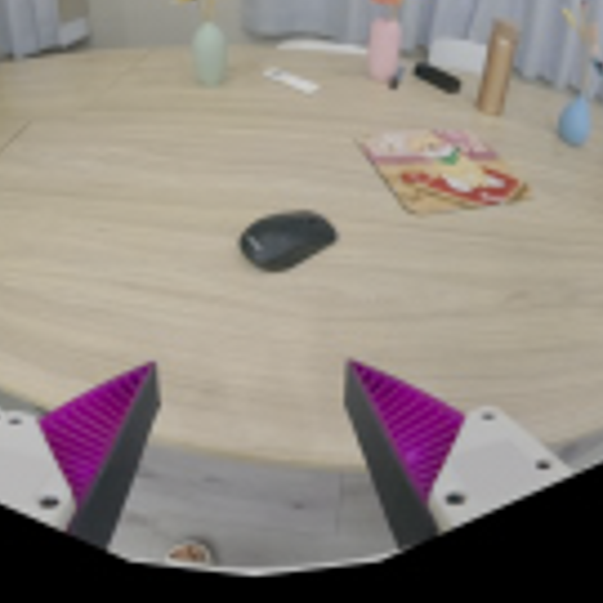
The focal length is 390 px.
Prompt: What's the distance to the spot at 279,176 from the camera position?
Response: Estimated at 51.0 centimetres.

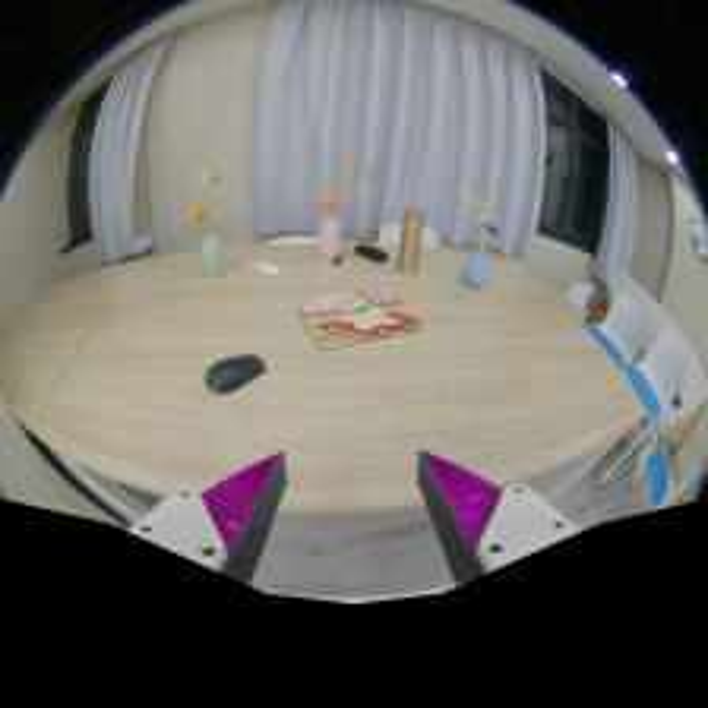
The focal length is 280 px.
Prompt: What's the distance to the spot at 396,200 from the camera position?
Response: Estimated at 130.8 centimetres.

